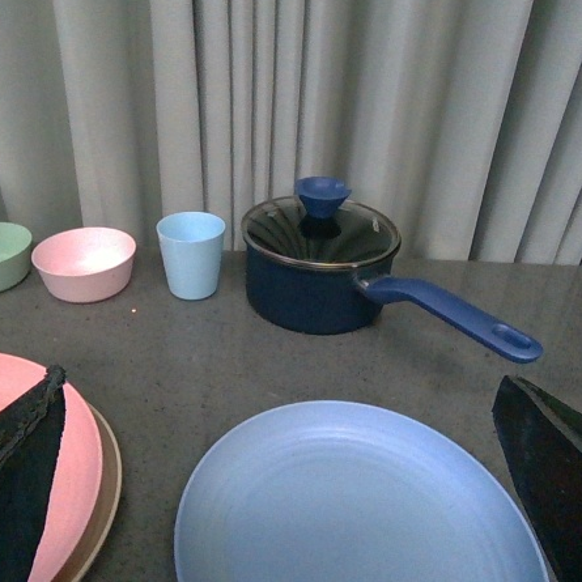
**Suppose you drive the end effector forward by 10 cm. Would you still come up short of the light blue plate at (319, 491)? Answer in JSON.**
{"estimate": true}

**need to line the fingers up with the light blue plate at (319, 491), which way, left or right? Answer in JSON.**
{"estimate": "right"}

